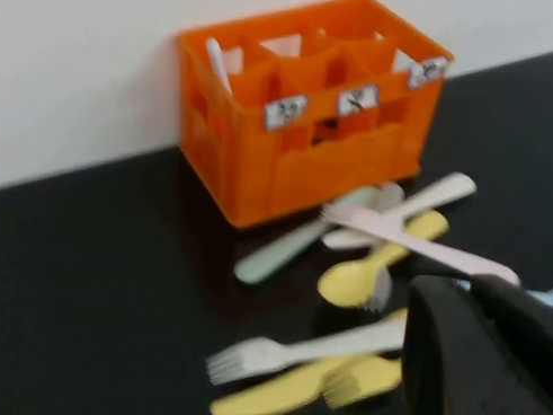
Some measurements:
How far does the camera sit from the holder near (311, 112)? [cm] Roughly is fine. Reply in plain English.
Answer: In camera coordinates, the holder near (311, 112) has a depth of 52 centimeters.
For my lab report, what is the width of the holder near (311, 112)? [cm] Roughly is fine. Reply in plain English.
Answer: The width across the holder near (311, 112) works out to 23 centimeters.
